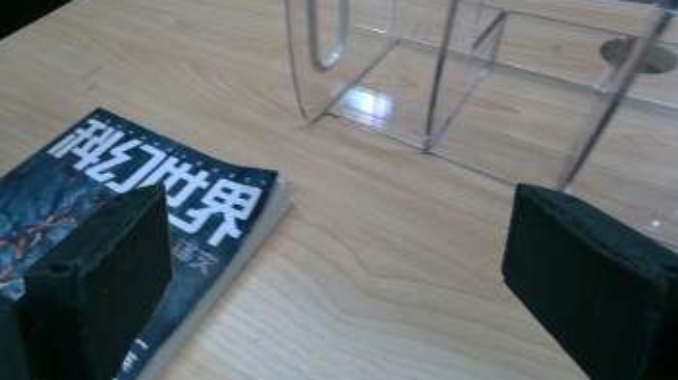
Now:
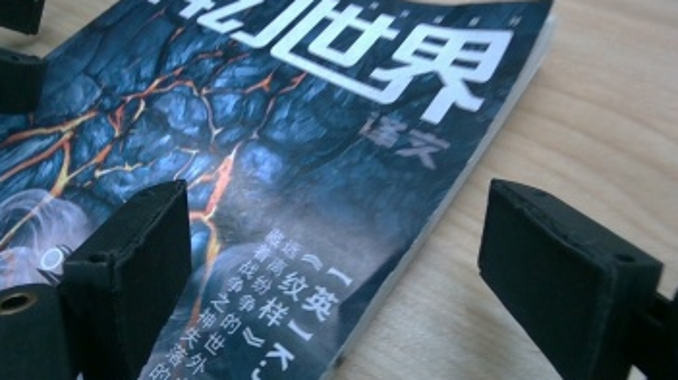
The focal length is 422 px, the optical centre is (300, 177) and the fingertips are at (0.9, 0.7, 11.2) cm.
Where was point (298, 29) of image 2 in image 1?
[149, 180]
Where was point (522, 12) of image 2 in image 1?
[267, 177]
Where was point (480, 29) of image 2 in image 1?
[249, 185]
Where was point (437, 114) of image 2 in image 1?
[216, 240]
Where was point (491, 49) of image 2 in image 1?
[251, 199]
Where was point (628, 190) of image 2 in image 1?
[320, 282]
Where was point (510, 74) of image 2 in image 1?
[256, 215]
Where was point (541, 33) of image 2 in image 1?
[272, 192]
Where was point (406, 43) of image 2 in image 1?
[211, 191]
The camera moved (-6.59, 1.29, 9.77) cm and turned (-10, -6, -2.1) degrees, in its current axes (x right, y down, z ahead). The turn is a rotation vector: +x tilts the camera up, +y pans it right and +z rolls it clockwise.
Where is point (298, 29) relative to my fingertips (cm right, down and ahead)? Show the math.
In image 1: (149, 180)
Lens distortion: small
Corrected for the turn = (149, 180) rotated by (10, 6, 2.1) degrees = (197, 102)
Parallax in x = 197 - 298 = -101 px
Pixels from centre = 197 - 300 = -103 px
Depth = (focal length * move right - pixels from centre * move ahead) / parallax = (422 * (-6.59) - (-103) * 9.77) / (-101) = (-2780.98 - (-1006.31)) / (-101) = -1774.67 / (-101) = 17.6 cm
Right of the camera = (x - centre x) * depth / focal length = (298 - 300) * 17.6 / 422 = -0.1 cm
Down from the camera = (y - centre y) * depth / focal length = (29 - 177) * 17.6 / 422 = -6.2 cm
From the fingertips = (right, down, depth) - fingertips = (-0.1, -6.2, 17.6) - (0.9, 0.7, 11.2) = (-1.0, -6.9, 6.4) cm
Is that point where the fingertips would close? no
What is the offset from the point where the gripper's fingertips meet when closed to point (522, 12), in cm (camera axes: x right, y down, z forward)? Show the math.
In image 1: (267, 177)
Lens distortion: small
Corrected for the turn = (267, 177) rotated by (10, 6, 2.1) degrees = (313, 102)
Parallax in x = 313 - 522 = -209 px
Pixels from centre = 313 - 300 = 13 px
Depth = (focal length * move right - pixels from centre * move ahead) / parallax = (422 * (-6.59) - 13 * 9.77) / (-209) = (-2780.98 - 127.01) / (-209) = -2907.99 / (-209) = 13.9 cm
Right of the camera = (x - centre x) * depth / focal length = (522 - 300) * 13.9 / 422 = 7.3 cm
Down from the camera = (y - centre y) * depth / focal length = (12 - 177) * 13.9 / 422 = -5.4 cm
From the fingertips = (right, down, depth) - fingertips = (7.3, -5.4, 13.9) - (0.9, 0.7, 11.2) = (6.4, -6.1, 2.7) cm
Is that point where the fingertips would close? no
